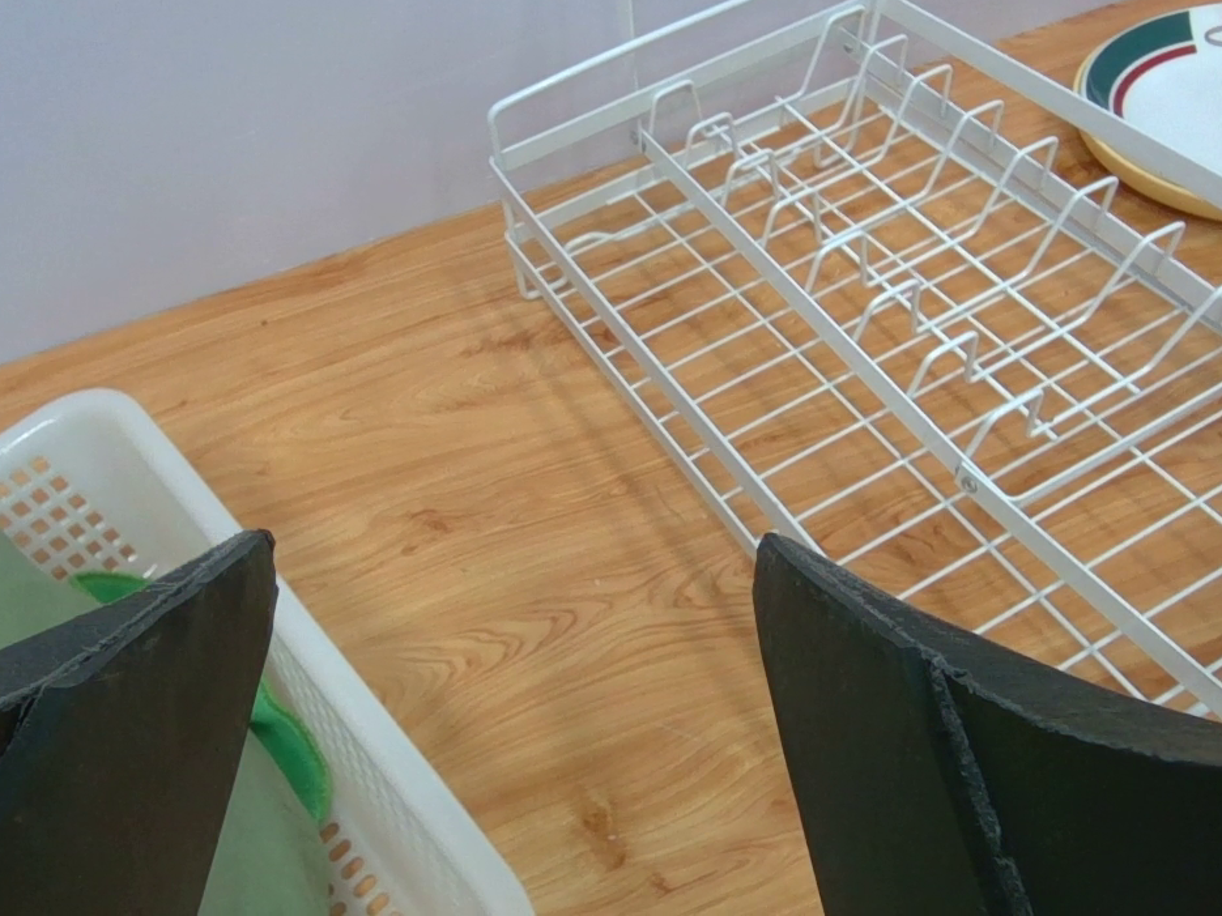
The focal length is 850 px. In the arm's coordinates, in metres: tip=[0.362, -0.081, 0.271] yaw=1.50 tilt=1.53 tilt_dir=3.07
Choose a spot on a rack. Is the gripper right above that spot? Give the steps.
Rack: at (956, 456)
Where the gripper would land: (626, 873)
Gap right in the image ≈ 0.161 m
Gap up in the image ≈ 0.151 m
Image right, in the arm's axes = (cos(yaw), sin(yaw)) = (cos(1.50), sin(1.50)) = (0.071, 0.997)
Image up, in the arm's axes = (-sin(yaw), cos(yaw)) = (-0.997, 0.071)
Move = gap right × image right + gap up × image up = 0.161 × (0.071, 0.997) + 0.151 × (-0.997, 0.071) = (-0.139, 0.171) m
New position = tip + move = (0.362, -0.081) + (-0.139, 0.171) = (0.223, 0.090) m
Length of the move = √((-0.139)² + 0.171²) = 0.220 m
Lined up (within 0.02 m)? 0.220 ≥ 0.02, so no
